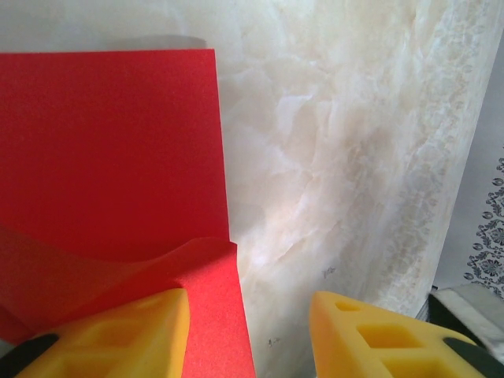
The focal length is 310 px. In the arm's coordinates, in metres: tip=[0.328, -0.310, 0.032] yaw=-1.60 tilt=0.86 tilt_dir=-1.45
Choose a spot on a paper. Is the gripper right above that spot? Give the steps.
Paper: at (110, 158)
Going straight down, the gripper lands at: (222, 288)
Error right in the image ≈ -0.028 m
Error up in the image ≈ 0.048 m
Image right, in the arm's axes = (cos(yaw), sin(yaw)) = (cos(-1.60), sin(-1.60)) = (-0.029, -1.000)
Image up, in the arm's axes = (-sin(yaw), cos(yaw)) = (1.000, -0.029)
Move = error right × image right + error up × image up = -0.028 × (-0.029, -1.000) + 0.048 × (1.000, -0.029) = (0.049, 0.027) m
New position = tip + move = (0.328, -0.310) + (0.049, 0.027) = (0.377, -0.283) m
Length of the move = √(0.049² + 0.027²) = 0.056 m
Lined up (within 0.02 m)? 0.056 ≥ 0.02, so no
